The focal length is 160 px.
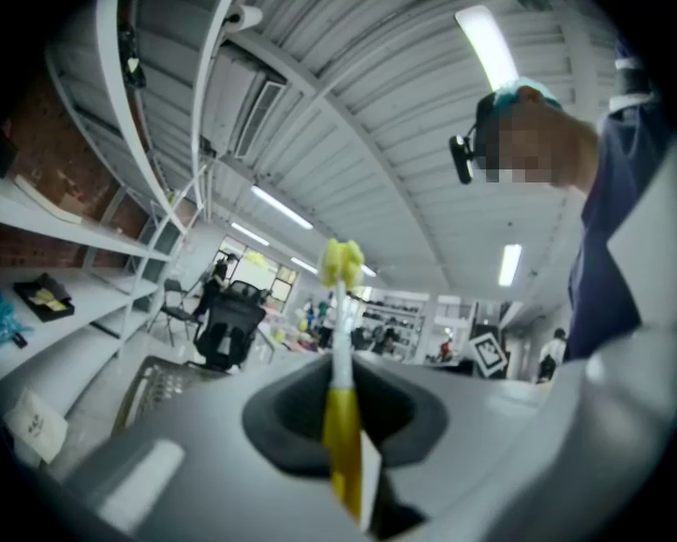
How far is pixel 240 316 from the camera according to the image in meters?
1.299

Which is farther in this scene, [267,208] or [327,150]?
[267,208]

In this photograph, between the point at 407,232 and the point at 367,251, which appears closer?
the point at 407,232

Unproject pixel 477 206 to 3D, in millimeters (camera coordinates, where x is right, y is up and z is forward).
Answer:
(1759, 814, 1625)

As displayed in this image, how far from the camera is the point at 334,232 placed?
3592 mm

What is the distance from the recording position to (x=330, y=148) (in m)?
1.687

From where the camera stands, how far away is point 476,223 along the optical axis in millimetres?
1852

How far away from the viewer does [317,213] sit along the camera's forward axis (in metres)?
3.096

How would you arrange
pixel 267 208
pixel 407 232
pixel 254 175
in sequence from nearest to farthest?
1. pixel 254 175
2. pixel 407 232
3. pixel 267 208

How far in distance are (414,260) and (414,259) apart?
0.059 meters

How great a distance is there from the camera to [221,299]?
3.901ft

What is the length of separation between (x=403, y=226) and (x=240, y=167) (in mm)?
2902

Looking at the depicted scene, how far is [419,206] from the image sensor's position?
2.067 m

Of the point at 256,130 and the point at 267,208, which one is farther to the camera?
the point at 267,208

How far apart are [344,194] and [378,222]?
2.505 feet

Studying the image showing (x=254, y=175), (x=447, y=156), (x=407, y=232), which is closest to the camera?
(x=447, y=156)

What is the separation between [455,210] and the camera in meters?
1.849

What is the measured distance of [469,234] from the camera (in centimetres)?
210.0

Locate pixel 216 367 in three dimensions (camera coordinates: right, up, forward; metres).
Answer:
(-1.101, -0.871, 1.143)

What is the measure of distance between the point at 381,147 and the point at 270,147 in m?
1.480

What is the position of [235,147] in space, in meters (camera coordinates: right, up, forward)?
(-1.320, 1.604, 1.612)

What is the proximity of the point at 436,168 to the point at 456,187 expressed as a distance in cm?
34.6

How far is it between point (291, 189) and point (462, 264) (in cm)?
356.9
